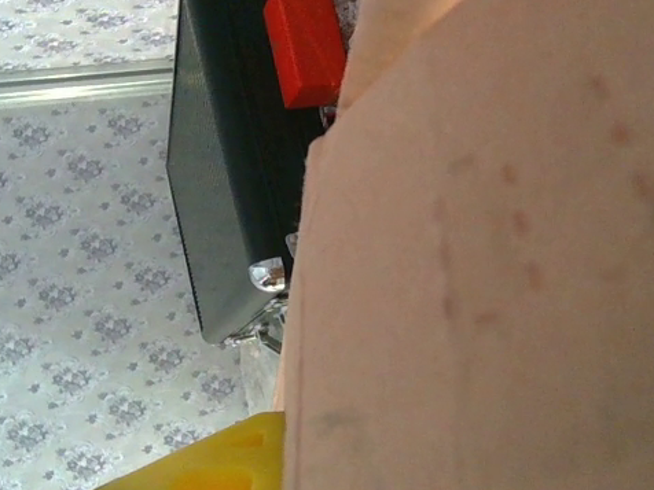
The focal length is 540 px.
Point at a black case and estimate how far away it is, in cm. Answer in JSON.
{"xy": [237, 147], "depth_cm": 28.7}
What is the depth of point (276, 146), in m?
0.290
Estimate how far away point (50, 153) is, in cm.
76.4
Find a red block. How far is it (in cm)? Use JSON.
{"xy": [298, 13], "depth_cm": 27.5}
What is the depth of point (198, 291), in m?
0.514
